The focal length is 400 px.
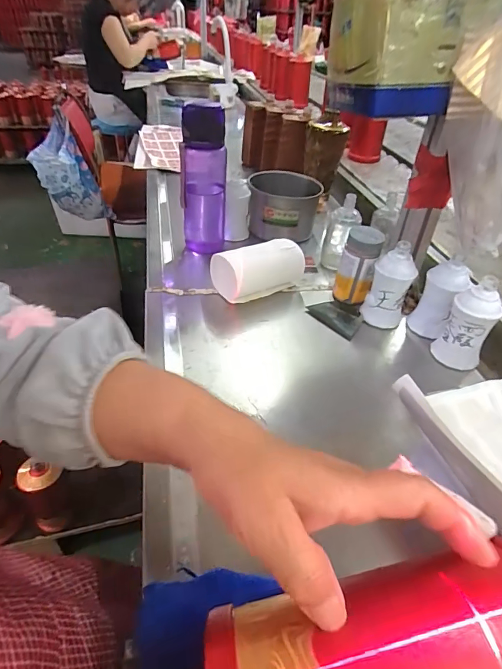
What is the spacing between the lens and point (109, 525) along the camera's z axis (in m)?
0.929

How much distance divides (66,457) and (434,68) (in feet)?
1.603

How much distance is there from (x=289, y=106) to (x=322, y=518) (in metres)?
1.046

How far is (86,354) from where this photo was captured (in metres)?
0.245

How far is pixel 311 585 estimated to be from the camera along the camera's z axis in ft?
0.572

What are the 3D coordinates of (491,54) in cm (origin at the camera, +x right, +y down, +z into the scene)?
(23.9, -27.8, 40.0)

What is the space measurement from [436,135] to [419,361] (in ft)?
0.959

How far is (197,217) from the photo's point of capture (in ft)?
2.319

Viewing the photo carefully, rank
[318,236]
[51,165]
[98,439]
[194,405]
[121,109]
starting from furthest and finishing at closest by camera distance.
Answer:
1. [121,109]
2. [51,165]
3. [318,236]
4. [98,439]
5. [194,405]

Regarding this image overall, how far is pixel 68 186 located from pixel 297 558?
53.27 inches

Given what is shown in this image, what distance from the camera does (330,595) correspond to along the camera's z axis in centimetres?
17.9

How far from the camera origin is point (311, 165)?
903mm

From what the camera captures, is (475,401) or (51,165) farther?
(51,165)

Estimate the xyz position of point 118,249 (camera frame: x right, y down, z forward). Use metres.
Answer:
(-0.688, -0.441, 2.086)

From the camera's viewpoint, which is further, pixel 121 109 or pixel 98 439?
pixel 121 109

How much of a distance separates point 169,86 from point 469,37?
2.194 meters

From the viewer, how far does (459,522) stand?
188 mm

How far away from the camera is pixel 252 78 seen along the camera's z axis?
7.051 ft

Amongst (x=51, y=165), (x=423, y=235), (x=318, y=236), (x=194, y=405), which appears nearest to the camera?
(x=194, y=405)

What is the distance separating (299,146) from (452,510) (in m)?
0.946

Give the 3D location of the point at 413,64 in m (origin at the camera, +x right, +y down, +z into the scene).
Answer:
(0.163, -0.271, 0.404)

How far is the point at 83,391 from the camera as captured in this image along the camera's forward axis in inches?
9.44

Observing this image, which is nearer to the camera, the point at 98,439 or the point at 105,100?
the point at 98,439
